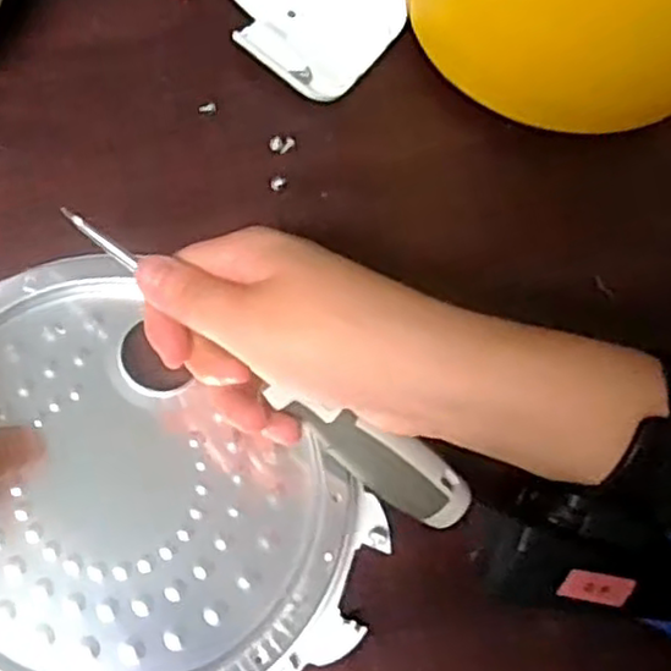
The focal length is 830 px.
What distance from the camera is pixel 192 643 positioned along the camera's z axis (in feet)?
1.008

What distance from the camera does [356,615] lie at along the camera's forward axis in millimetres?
338

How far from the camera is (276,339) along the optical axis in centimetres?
27.4

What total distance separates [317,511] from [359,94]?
8.29 inches

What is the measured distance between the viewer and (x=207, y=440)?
0.336 meters

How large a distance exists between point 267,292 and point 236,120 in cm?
16.0

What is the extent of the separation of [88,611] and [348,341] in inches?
5.68

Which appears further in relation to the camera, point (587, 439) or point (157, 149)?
point (157, 149)

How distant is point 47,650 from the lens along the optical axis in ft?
0.956

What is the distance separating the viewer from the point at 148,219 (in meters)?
0.381

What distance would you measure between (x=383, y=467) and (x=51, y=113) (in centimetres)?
22.9

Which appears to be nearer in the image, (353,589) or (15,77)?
(353,589)

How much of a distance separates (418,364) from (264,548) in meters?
0.105

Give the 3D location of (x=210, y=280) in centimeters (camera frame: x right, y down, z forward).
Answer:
(-4.4, -1.9, 29.0)

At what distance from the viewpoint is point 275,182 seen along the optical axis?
1.307ft

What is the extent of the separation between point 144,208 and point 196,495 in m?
0.140

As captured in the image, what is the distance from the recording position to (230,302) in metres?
0.279

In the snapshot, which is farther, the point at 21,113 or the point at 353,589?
the point at 21,113

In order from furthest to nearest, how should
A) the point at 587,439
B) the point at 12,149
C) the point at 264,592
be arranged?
the point at 12,149 > the point at 264,592 > the point at 587,439

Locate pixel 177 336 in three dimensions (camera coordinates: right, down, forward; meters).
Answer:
(-0.058, 0.001, 0.302)

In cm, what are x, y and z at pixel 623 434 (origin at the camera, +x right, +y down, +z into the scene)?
(8.5, 3.1, 28.2)

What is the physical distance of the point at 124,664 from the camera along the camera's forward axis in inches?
11.75

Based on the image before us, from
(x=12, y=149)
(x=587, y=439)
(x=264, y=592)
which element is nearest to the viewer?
(x=587, y=439)
